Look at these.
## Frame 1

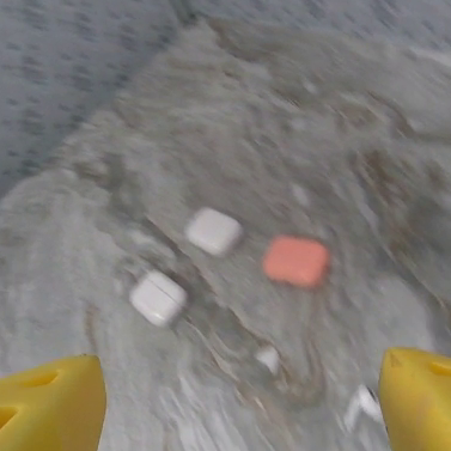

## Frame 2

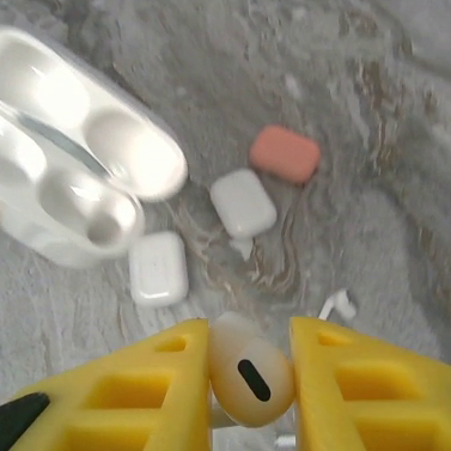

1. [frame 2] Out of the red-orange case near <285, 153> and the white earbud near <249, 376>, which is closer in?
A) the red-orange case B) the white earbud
B) the white earbud
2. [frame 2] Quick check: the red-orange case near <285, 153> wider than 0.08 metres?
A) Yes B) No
B) No
